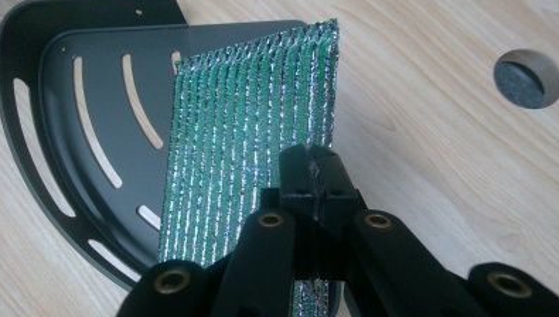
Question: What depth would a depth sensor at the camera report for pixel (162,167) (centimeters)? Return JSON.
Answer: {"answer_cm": 22}

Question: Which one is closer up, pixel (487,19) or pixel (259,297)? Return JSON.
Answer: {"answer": "pixel (259,297)"}

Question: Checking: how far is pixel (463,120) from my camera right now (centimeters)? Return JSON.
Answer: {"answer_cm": 23}

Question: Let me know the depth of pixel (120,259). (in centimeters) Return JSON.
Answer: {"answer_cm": 20}

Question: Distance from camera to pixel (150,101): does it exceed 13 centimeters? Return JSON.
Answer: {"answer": true}

